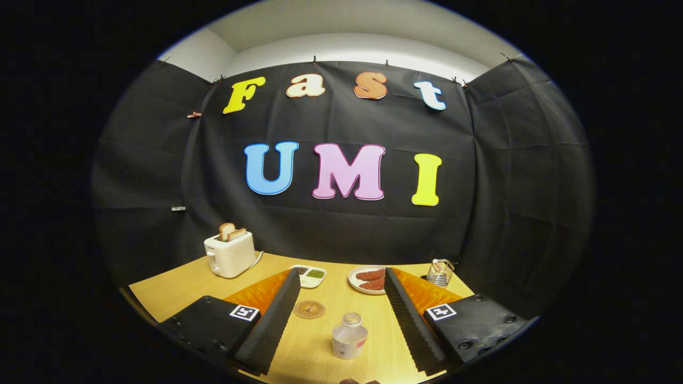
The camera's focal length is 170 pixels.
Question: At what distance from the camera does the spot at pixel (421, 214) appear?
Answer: About 82.1cm.

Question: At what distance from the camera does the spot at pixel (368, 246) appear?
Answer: About 83.4cm.

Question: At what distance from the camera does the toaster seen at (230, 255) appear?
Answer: About 49.4cm.

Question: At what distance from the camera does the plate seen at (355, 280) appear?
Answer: About 54.2cm.

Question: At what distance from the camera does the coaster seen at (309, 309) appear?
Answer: About 37.4cm.

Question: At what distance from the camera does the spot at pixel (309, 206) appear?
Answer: About 83.8cm.

